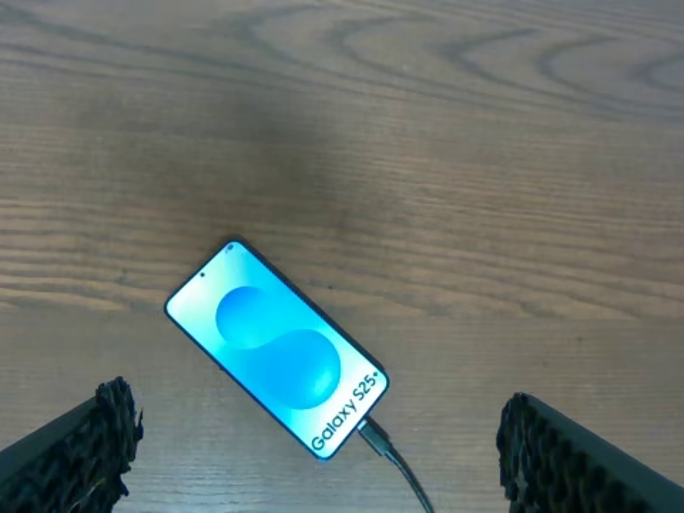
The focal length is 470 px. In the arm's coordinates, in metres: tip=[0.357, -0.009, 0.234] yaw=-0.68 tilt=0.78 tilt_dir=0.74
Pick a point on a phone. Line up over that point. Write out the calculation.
Phone: pixel (301, 365)
Spot straight below the gripper: (266, 412)
Gap right in the image ≈ 0.023 m
Gap up in the image ≈ 0.032 m
Image right, in the arm's axes = (cos(yaw), sin(yaw)) = (cos(-0.68), sin(-0.68)) = (0.778, -0.629)
Image up, in the arm's axes = (-sin(yaw), cos(yaw)) = (0.629, 0.778)
Move = gap right × image right + gap up × image up = 0.023 × (0.778, -0.629) + 0.032 × (0.629, 0.778) = (0.038, 0.010) m
New position = tip + move = (0.357, -0.009) + (0.038, 0.010) = (0.395, 0.001) m
Distance to move = √(0.038² + 0.010²) = 0.039 m
Lined up before the move (within 0.02 m)? 0.039 ≥ 0.02, so no
